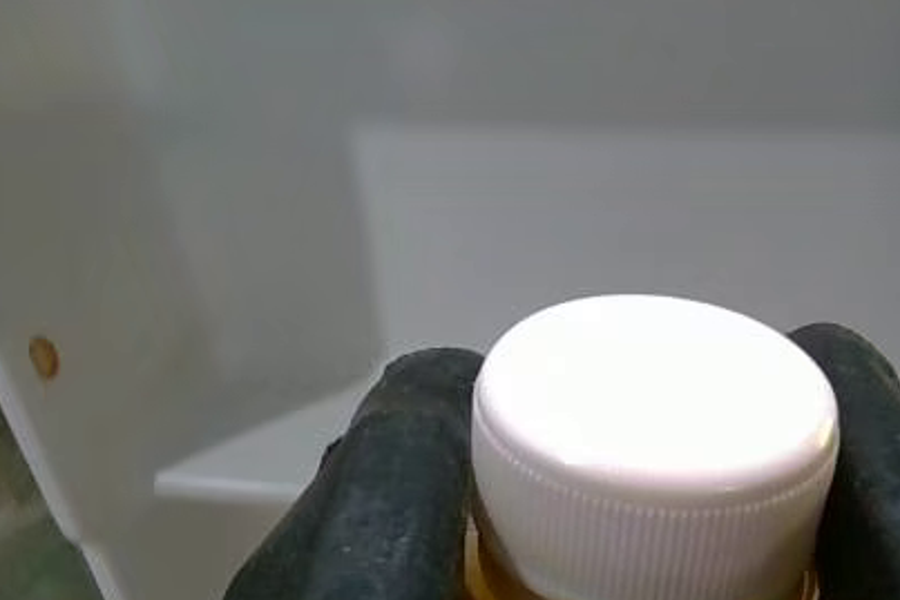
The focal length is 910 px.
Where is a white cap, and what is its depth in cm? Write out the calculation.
Pixel: (657, 453)
Endpoints: (471, 441), (818, 518)
Size in pixels = √((818 - 471)² + (518 - 441)²) = 355 px
True size ≈ 2.7 cm
Depth = focal length · true size / size in pixels = 910 · 2.7 / 355 = 6.9 cm
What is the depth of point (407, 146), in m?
0.276
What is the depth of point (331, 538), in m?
0.062
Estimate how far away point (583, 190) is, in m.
0.273
